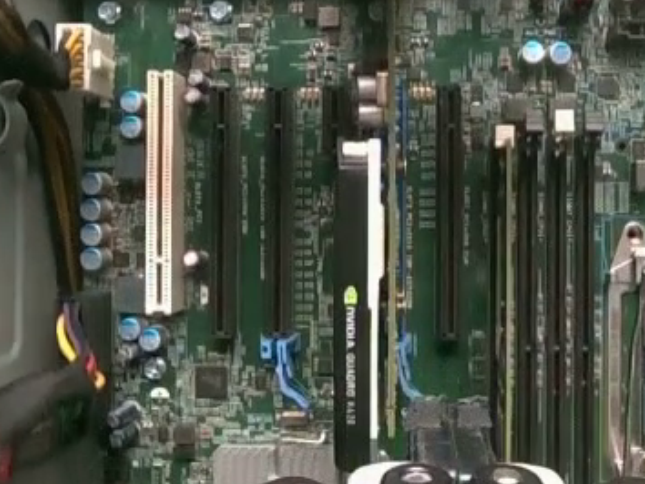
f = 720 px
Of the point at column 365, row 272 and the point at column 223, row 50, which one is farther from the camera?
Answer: The point at column 223, row 50
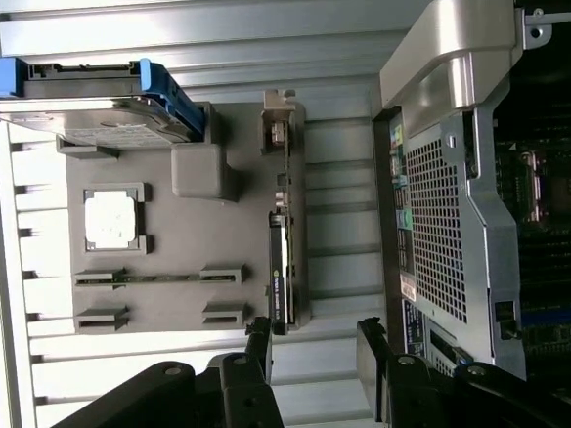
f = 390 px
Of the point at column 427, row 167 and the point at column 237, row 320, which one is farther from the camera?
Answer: The point at column 237, row 320
